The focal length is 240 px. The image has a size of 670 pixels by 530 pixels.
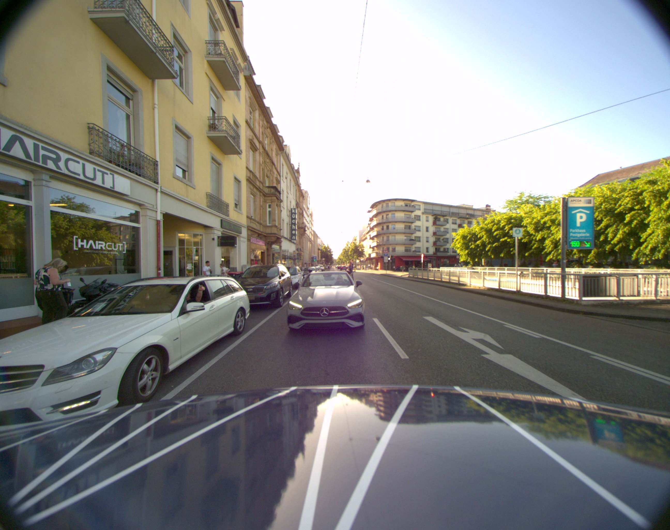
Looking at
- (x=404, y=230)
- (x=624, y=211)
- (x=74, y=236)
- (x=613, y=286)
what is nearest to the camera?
(x=613, y=286)

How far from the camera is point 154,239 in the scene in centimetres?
875

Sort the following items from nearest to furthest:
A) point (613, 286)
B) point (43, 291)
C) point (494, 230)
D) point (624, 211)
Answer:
1. point (43, 291)
2. point (613, 286)
3. point (624, 211)
4. point (494, 230)

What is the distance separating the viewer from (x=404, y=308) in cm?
878

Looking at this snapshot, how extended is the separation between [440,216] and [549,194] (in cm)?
2551

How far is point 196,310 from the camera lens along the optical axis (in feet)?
13.8

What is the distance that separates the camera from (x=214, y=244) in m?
13.2

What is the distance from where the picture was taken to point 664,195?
13.9 m

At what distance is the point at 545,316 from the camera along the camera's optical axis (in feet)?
25.5

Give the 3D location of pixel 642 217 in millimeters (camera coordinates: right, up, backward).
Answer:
(19835, 3227, -15216)

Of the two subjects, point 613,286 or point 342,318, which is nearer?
point 342,318

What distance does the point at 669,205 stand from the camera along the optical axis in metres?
13.6

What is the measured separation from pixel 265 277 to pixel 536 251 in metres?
26.3

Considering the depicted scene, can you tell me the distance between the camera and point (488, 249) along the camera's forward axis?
27.3 meters

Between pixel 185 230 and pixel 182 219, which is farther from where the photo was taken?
pixel 185 230

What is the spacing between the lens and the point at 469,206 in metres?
75.9

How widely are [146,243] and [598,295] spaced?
16203mm

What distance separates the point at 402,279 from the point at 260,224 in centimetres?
1619

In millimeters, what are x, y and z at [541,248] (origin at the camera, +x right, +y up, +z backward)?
(20130, 1858, -23026)

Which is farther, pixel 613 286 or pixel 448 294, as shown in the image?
pixel 448 294

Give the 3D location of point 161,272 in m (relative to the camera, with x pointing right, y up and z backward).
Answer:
(-6.78, -0.18, -9.12)

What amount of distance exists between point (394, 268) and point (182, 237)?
50.7 m

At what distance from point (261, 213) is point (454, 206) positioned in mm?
62684
